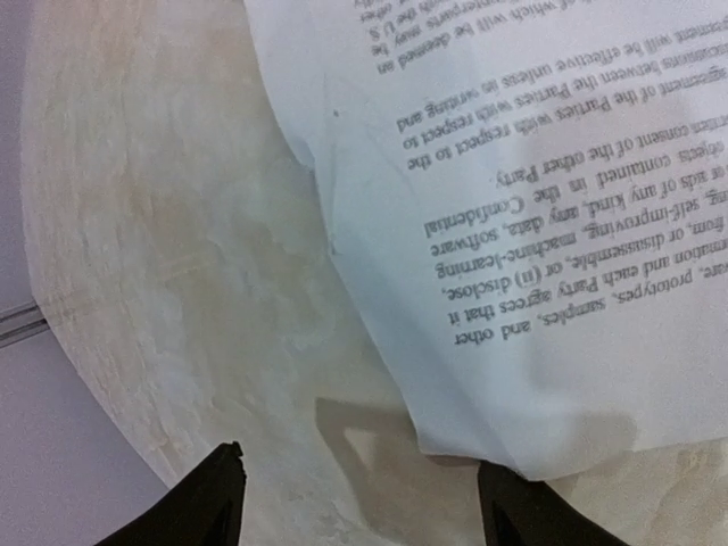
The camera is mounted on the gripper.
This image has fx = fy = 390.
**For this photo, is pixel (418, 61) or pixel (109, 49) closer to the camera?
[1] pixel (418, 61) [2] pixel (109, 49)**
[1]

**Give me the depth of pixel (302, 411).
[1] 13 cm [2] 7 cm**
[1]

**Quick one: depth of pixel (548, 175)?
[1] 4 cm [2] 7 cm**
[2]

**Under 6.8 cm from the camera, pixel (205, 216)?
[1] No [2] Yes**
[1]

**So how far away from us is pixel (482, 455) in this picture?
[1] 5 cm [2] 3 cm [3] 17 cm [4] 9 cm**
[4]

